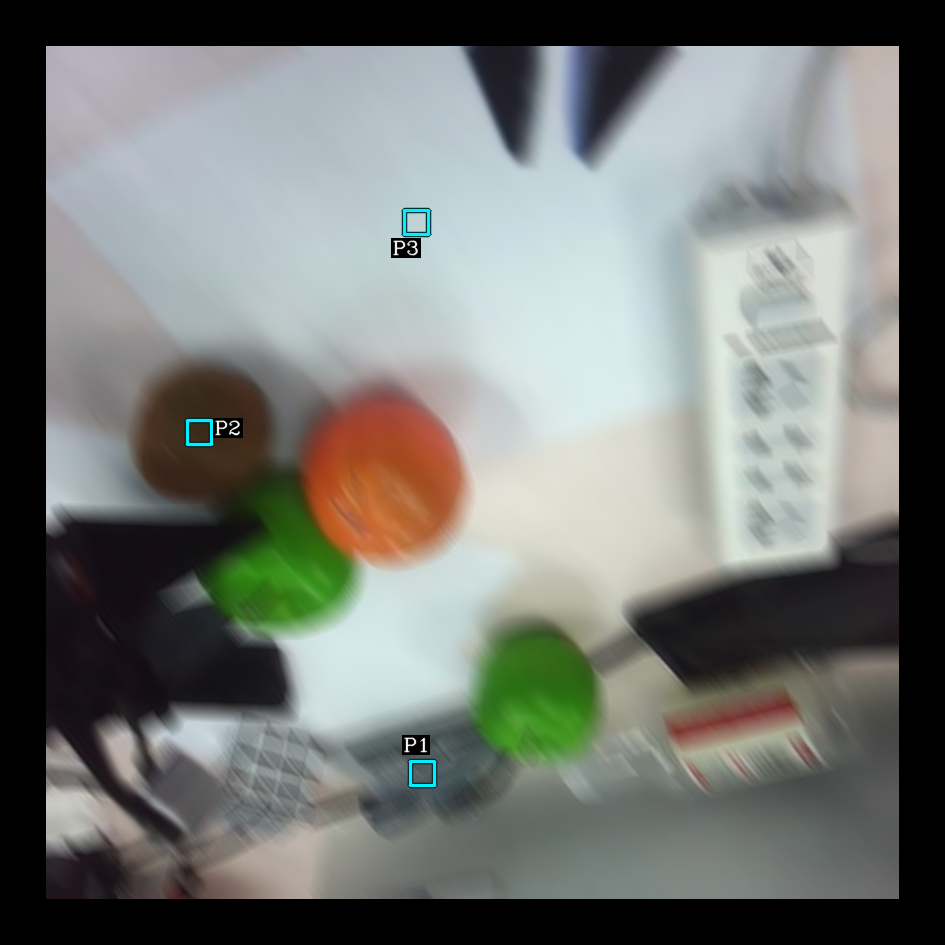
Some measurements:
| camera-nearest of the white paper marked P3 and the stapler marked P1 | white paper |
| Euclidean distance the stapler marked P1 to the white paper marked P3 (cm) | 42.5 |
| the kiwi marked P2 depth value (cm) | 35.9 |
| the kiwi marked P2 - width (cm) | 6.0 |
